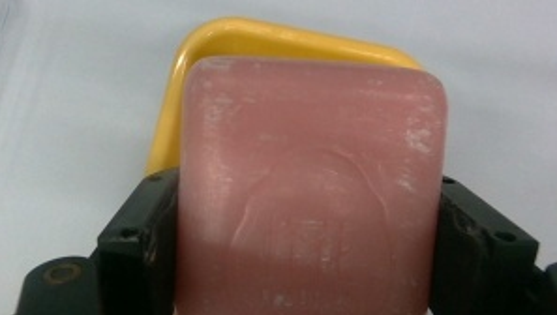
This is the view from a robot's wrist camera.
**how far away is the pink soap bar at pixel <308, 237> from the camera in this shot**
6.6cm

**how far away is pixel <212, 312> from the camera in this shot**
6.9cm

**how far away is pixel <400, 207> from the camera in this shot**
6.8cm

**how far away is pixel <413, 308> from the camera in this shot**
7.0cm

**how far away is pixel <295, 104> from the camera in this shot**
6.6cm

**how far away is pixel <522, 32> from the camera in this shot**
19.2cm

